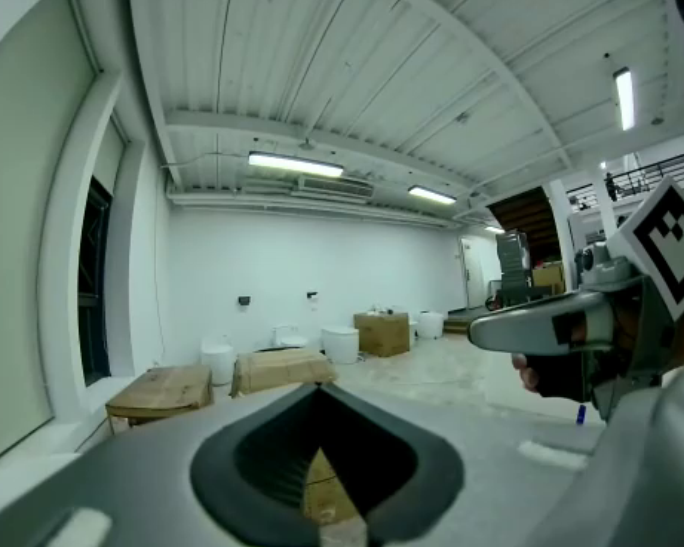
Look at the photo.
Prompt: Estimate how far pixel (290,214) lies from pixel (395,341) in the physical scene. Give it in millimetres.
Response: around 2564 mm

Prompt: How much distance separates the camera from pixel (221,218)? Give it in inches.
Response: around 115.2 in

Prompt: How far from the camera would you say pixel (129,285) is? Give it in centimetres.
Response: around 129.2 cm

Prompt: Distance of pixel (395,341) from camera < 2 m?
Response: no

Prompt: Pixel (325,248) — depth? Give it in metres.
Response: around 3.679 m

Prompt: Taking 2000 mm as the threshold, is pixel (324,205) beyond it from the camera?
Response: yes

